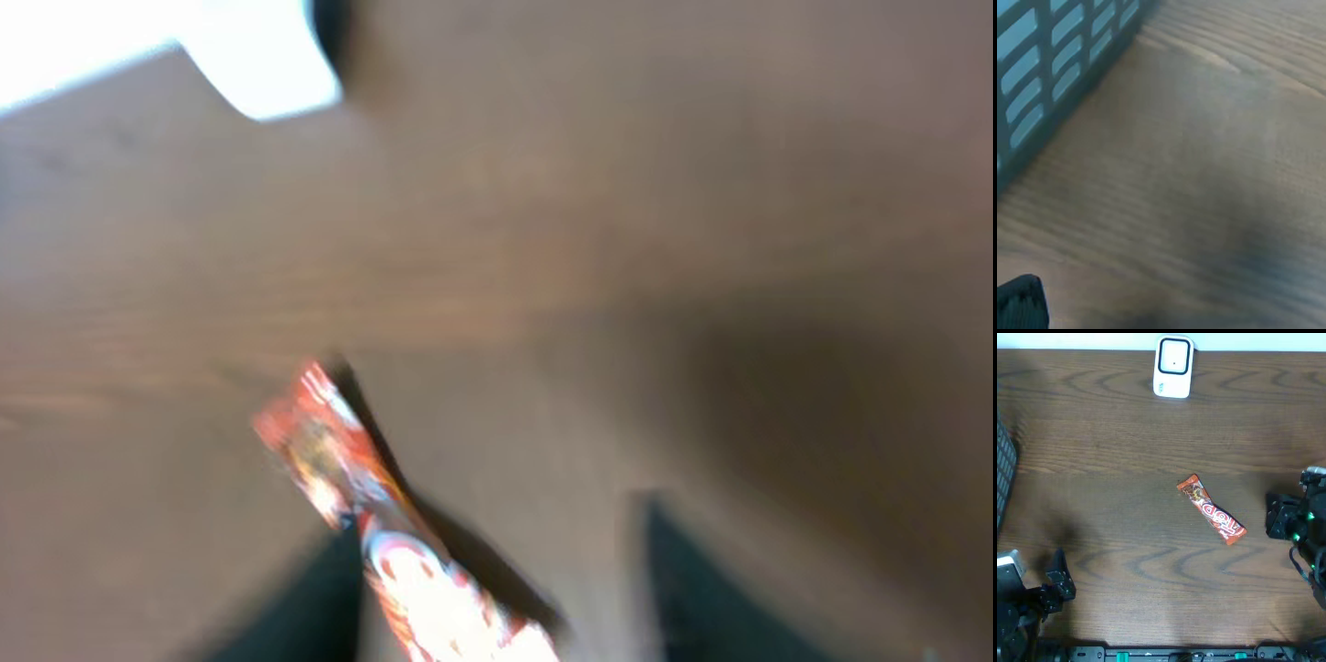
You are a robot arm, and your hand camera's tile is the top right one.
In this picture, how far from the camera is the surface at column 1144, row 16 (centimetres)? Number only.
38.6

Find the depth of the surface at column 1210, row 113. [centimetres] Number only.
34.4

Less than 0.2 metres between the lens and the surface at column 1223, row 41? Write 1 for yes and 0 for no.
0

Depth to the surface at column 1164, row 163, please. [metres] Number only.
0.321

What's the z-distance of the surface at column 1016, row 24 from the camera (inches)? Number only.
8.3

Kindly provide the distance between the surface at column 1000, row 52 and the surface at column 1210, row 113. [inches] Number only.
6.5

